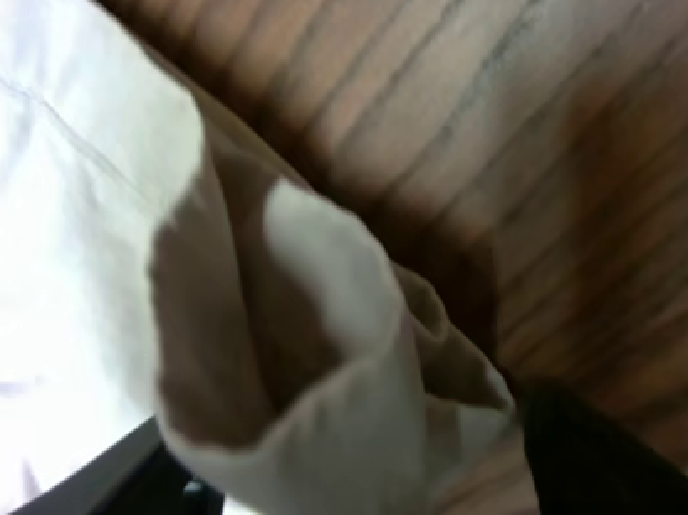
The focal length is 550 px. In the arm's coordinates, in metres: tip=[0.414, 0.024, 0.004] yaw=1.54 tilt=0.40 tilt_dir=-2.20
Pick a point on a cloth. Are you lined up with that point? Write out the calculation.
Cloth: at (66, 279)
Spot straight below the gripper: (399, 377)
Offset right in the image ≈ -0.086 m
Offset up in the image ≈ 0.008 m
Image right, in the arm's axes = (cos(yaw), sin(yaw)) = (cos(1.54), sin(1.54)) = (0.031, 1.000)
Image up, in the arm's axes = (-sin(yaw), cos(yaw)) = (-1.000, 0.031)
Move = offset right × image right + offset up × image up = -0.086 × (0.031, 1.000) + 0.008 × (-1.000, 0.031) = (-0.011, -0.086) m
Target = tip + move = (0.414, 0.024) + (-0.011, -0.086) = (0.403, -0.062) m
Distance to move = √((-0.011)² + (-0.086)²) = 0.087 m
Lined up (within 0.02 m)? 0.087 ≥ 0.02, so no
